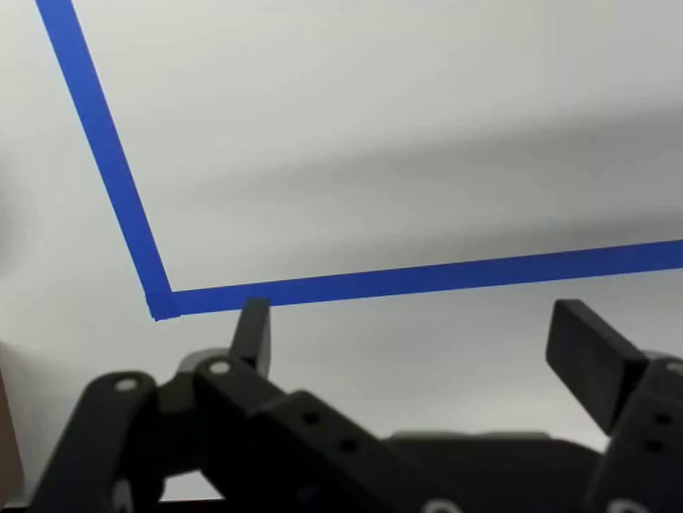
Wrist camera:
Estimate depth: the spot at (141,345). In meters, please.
0.419 meters or so.
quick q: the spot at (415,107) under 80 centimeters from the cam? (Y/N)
Y
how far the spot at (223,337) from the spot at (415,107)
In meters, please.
roughly 0.224 meters
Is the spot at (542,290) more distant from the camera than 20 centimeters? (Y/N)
Y
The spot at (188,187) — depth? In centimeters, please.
35.4 centimeters or so.
